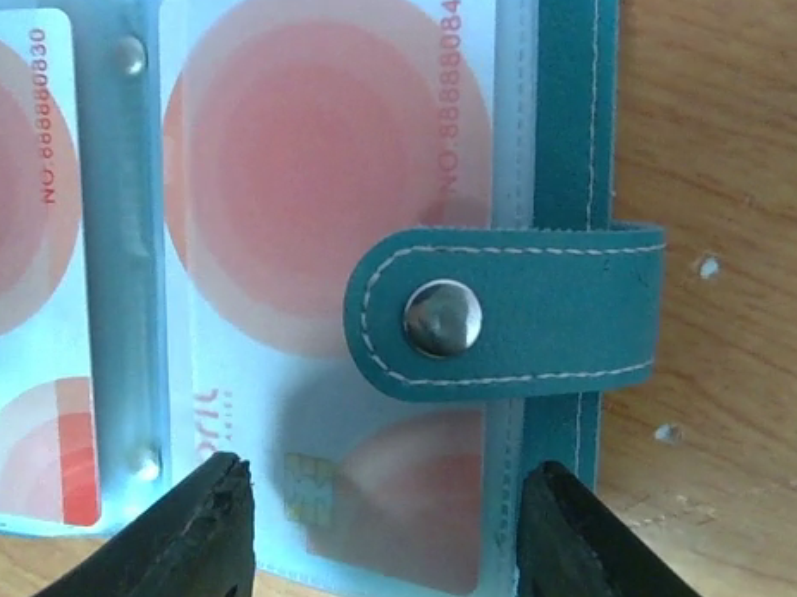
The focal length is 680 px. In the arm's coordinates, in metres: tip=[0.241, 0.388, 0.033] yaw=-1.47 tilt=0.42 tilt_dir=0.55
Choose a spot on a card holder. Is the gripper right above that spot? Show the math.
Card holder: pixel (393, 449)
Going straight down, the gripper lands at: (393, 485)
Error right in the image ≈ 0.000 m
Error up in the image ≈ 0.006 m
Image right, in the arm's axes = (cos(yaw), sin(yaw)) = (cos(-1.47), sin(-1.47)) = (0.101, -0.995)
Image up, in the arm's axes = (-sin(yaw), cos(yaw)) = (0.995, 0.101)
Move = error right · image right + error up · image up = 0.000 · (0.101, -0.995) + 0.006 · (0.995, 0.101) = (0.006, 0.001) m
Goal = tip + move = (0.241, 0.388) + (0.006, 0.001) = (0.247, 0.389) m
Length of the move = √(0.006² + 0.001²) = 0.006 m
Lined up (within 0.02 m)? 0.006 < 0.02, so yes
